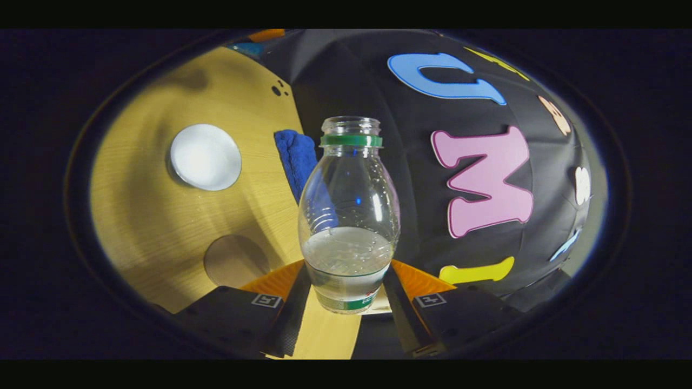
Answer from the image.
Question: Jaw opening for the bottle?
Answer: From the image, the width of the bottle is estimated at 2.3 inches.

